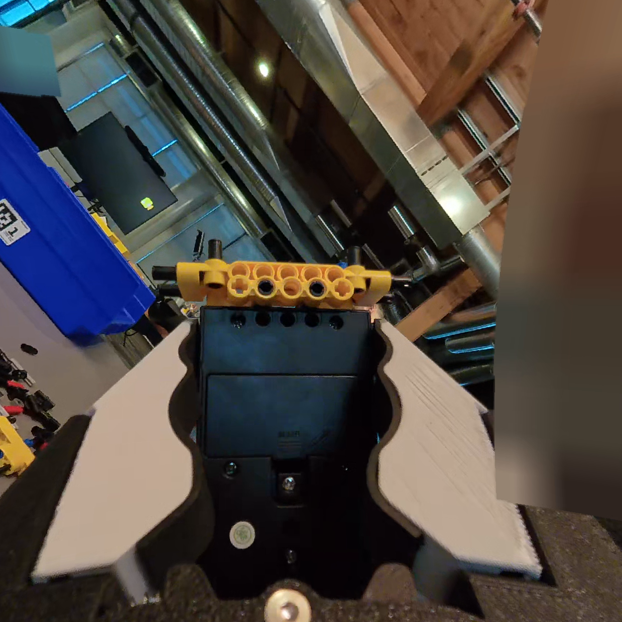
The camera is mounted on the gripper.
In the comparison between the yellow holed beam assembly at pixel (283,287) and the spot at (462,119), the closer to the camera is the yellow holed beam assembly at pixel (283,287).
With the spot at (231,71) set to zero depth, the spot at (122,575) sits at -503.6 centimetres.
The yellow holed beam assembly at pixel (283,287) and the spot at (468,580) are 8.7 centimetres apart.
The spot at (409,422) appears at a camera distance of 8.7 centimetres.
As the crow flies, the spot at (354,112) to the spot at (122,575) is 322.8 centimetres.
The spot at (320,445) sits 12.4 centimetres from the camera.
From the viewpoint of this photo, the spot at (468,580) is 5.7 centimetres away.
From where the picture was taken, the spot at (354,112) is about 296.3 centimetres away.
